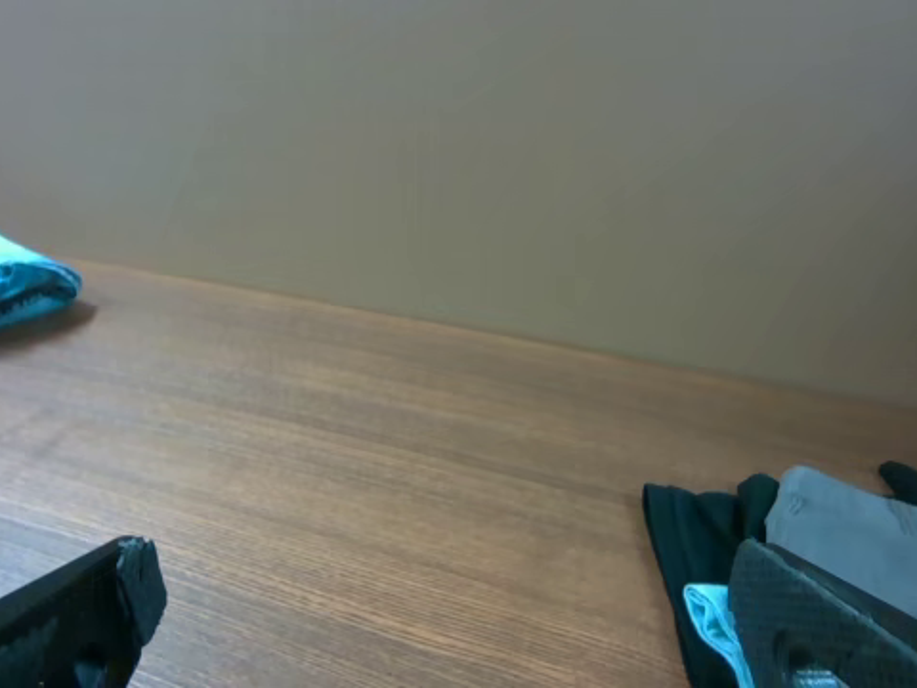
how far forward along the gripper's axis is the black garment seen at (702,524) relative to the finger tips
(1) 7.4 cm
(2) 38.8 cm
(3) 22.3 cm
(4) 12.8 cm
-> 3
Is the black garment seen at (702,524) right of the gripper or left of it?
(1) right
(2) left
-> 1
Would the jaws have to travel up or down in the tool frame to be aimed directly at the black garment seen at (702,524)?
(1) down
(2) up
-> 1
